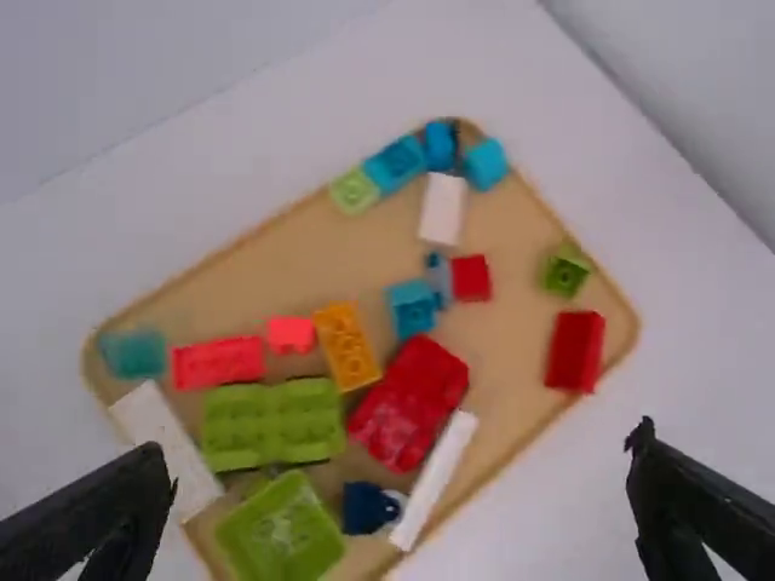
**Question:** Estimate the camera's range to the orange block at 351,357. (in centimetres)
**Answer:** 34.8 centimetres from the camera.

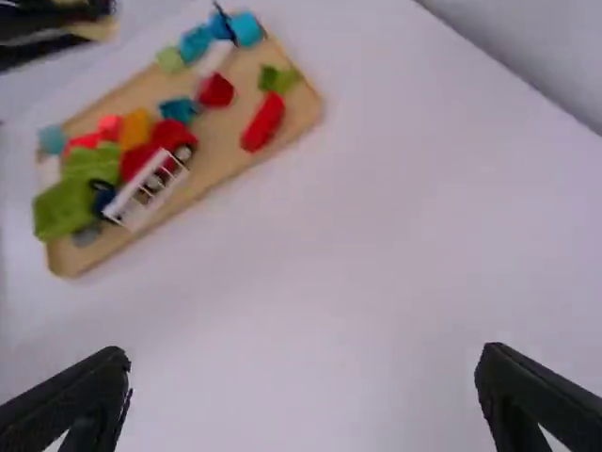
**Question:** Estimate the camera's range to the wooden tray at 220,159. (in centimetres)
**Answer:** 43.6 centimetres from the camera.

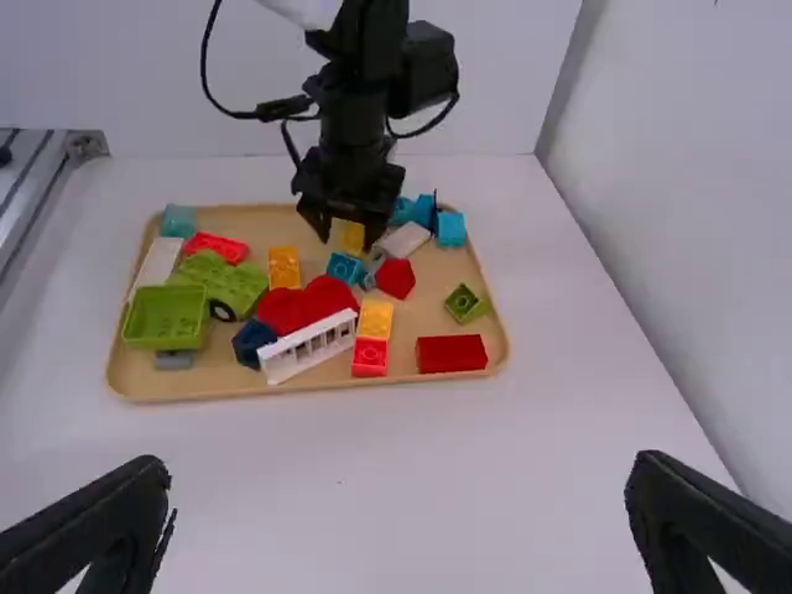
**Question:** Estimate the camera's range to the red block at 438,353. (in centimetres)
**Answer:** 46.4 centimetres from the camera.

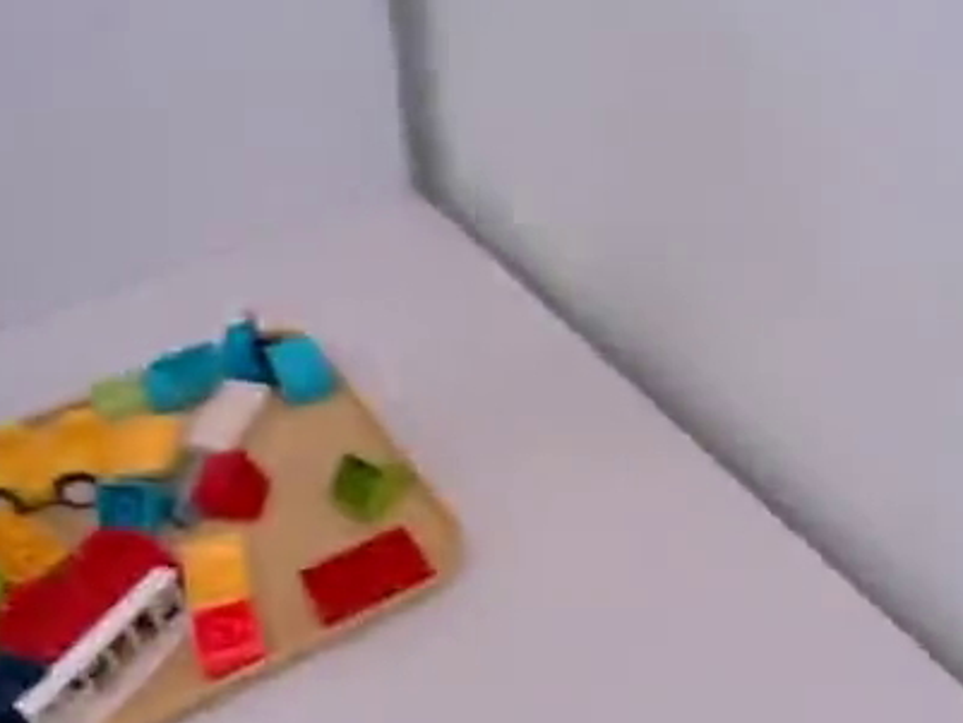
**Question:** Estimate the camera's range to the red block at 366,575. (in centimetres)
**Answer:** 51.5 centimetres from the camera.

